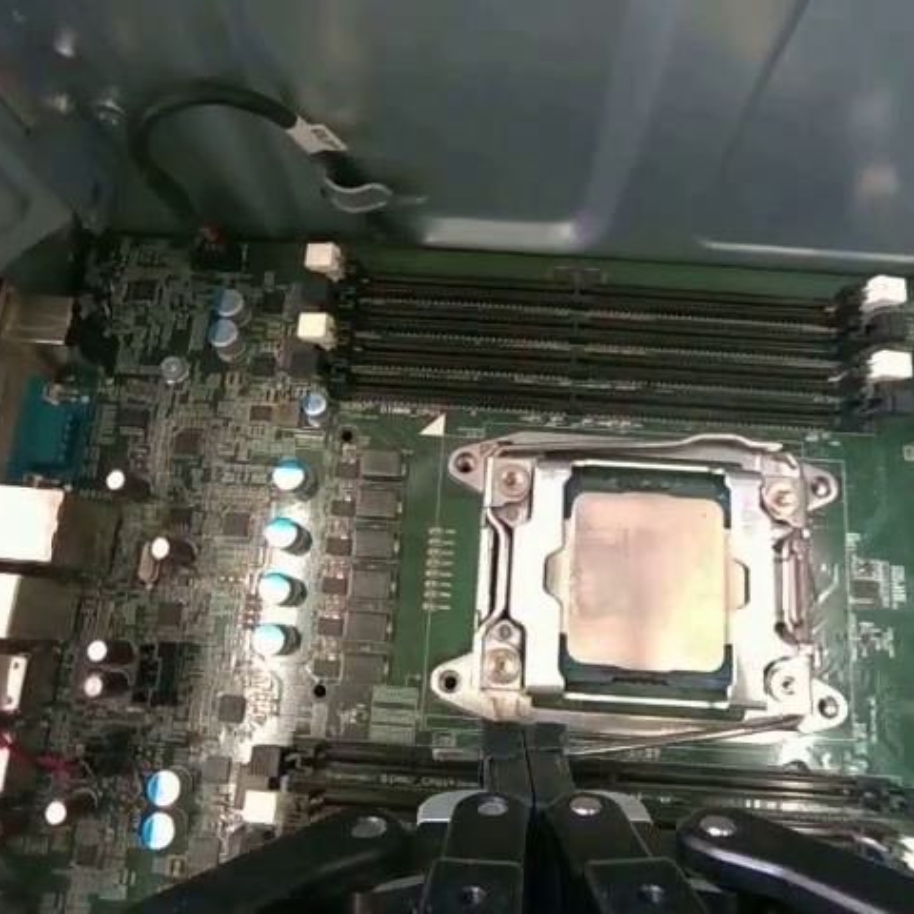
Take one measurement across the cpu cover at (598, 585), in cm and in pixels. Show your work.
Physical size ≈ 8.3 cm
Endpoints: (479, 584), (813, 587)
Apparent size = √((813 − 479)² + (587 − 584)²) = 334 px
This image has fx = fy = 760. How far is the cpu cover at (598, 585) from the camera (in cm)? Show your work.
Distance = focal length × physical size / apparent size = 760 × 8.3 / 334 = 18.9 cm
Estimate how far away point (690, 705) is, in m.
0.18
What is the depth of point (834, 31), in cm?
13.5
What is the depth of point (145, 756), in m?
0.18
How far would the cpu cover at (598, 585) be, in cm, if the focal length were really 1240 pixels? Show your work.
Distance = focal length × physical size / apparent size = 1240 × 8.3 / 334 = 30.8 cm
